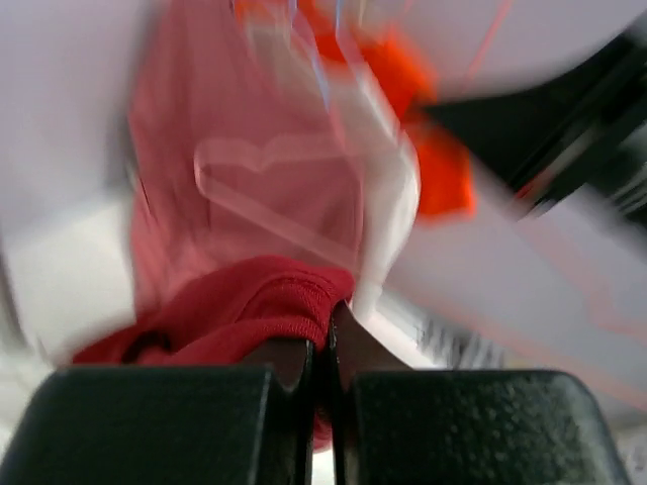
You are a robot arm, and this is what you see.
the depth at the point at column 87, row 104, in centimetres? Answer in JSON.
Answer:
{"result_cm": 59}
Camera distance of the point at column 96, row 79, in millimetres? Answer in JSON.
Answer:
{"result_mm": 574}
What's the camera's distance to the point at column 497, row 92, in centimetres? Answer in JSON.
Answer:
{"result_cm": 23}
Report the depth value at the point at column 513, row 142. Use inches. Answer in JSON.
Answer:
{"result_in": 9}
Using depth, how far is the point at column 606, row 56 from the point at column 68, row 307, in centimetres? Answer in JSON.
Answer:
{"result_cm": 70}
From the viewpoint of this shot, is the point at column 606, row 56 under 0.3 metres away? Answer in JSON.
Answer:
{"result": true}
